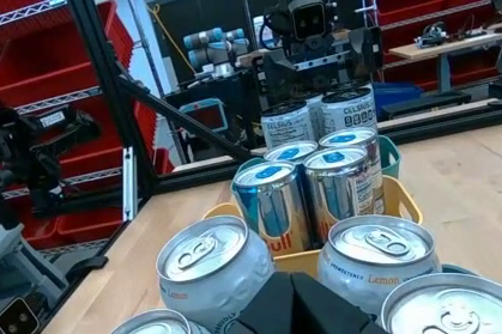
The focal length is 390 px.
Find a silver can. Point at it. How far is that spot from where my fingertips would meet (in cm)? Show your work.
Where the fingertips would meet: at (288, 284), depth ~ 10.9 cm
Silver can: at (216, 268), depth ~ 19.2 cm
Ahead = object depth - fingertip depth = 19.2 - 10.9 = 8.3 cm
Right of the fingertips ~ -2.7 cm
Down from the fingertips ~ 0.6 cm
Total distance = sqrt(ahead**2 + right**2 + down**2) = sqrt(8.3**2 + (-2.7)**2 + 0.6**2) = 8.7 cm
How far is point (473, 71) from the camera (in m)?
2.764
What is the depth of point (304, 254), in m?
0.299
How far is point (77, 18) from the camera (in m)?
0.663
